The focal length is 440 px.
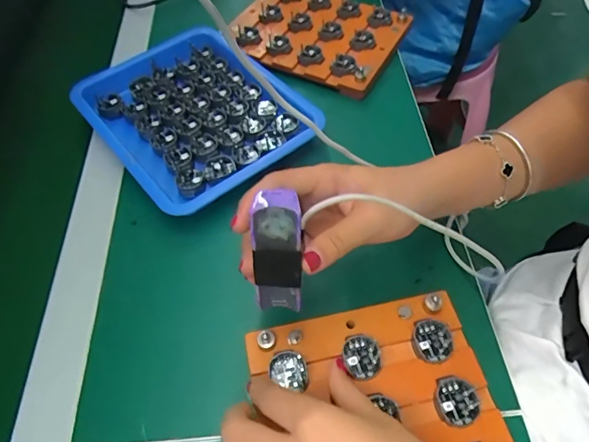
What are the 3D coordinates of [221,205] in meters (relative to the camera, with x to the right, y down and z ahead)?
(-0.062, -0.013, 0.374)

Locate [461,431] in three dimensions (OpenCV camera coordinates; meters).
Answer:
(0.102, 0.129, 0.269)

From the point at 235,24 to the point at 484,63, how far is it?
60.6 centimetres

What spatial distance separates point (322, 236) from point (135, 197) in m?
0.207

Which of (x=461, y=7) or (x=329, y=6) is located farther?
(x=461, y=7)

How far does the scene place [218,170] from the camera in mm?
397

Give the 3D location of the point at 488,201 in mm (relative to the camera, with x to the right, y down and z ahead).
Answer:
(148, -15, 334)

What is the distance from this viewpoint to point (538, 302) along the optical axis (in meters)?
0.362

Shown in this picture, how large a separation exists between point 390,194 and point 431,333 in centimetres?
10.3

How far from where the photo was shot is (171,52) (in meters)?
0.477

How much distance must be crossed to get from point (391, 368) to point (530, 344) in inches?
4.85

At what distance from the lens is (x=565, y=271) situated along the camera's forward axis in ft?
1.254

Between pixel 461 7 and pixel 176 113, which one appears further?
pixel 461 7

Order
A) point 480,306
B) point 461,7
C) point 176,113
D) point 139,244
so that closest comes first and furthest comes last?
point 480,306
point 139,244
point 176,113
point 461,7

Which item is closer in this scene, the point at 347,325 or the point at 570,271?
the point at 347,325

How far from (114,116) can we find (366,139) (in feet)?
0.854

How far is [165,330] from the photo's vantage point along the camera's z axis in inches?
13.49

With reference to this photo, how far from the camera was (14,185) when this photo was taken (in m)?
1.097

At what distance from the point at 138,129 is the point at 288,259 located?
0.808 feet

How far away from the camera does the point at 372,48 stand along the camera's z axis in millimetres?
489

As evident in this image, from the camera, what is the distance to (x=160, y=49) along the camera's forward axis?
468mm

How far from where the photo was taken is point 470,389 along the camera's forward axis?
0.281 metres

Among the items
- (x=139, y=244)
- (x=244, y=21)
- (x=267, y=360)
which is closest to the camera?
(x=267, y=360)
